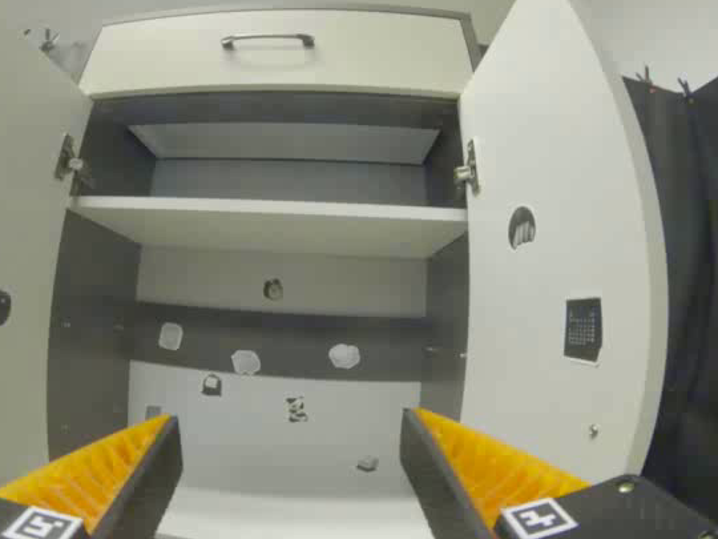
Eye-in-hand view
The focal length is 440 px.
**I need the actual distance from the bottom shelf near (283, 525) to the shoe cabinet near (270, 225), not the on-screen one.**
44.4 centimeters

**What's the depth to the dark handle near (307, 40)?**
45.6 centimeters

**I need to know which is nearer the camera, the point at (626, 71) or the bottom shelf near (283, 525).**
the bottom shelf near (283, 525)

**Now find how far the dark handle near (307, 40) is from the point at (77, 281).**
46.1 centimeters

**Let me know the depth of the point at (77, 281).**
46.1 centimeters

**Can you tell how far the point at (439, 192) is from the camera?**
62.7 centimeters

